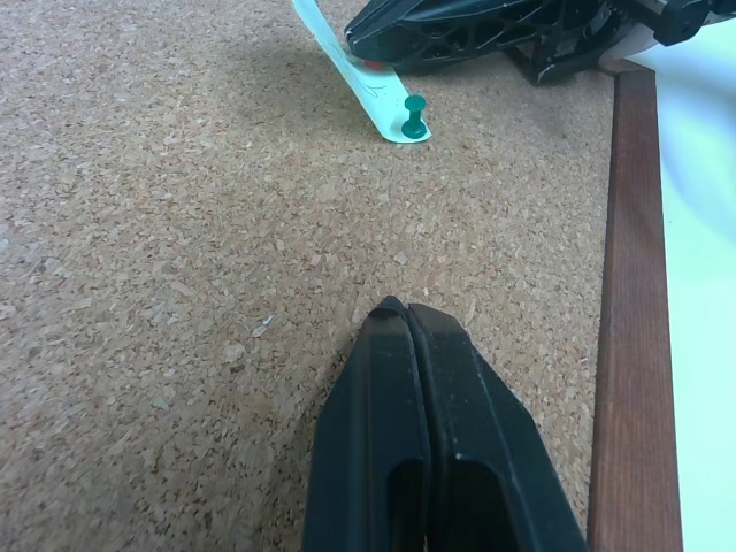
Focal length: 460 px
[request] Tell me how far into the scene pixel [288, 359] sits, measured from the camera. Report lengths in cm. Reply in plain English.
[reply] Approximately 9.4cm.
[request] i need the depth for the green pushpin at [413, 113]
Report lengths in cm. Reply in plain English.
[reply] The depth is 13.7cm.
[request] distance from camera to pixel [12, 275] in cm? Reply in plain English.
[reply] Close to 9.2cm.
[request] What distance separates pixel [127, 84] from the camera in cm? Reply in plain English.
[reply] Its depth is about 13.2cm.
